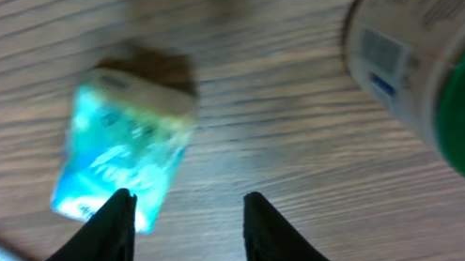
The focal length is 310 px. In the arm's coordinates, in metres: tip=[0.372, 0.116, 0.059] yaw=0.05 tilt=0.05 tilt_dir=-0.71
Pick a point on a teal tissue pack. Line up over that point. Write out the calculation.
Teal tissue pack: at (134, 115)
Where the gripper would land: (194, 128)
Error right in the image ≈ -0.025 m
Error up in the image ≈ 0.009 m
Image right, in the arm's axes = (cos(yaw), sin(yaw)) = (cos(0.05), sin(0.05)) = (0.999, 0.050)
Image up, in the arm's axes = (-sin(yaw), cos(yaw)) = (-0.050, 0.999)
Move = error right · image right + error up · image up = -0.025 · (0.999, 0.050) + 0.009 · (-0.050, 0.999) = (-0.025, 0.008) m
New position = tip + move = (0.372, 0.116) + (-0.025, 0.008) = (0.347, 0.124) m
Length of the move = √((-0.025)² + 0.008²) = 0.026 m
Lined up to begin with (within 0.02 m)? 0.026 ≥ 0.02, so no
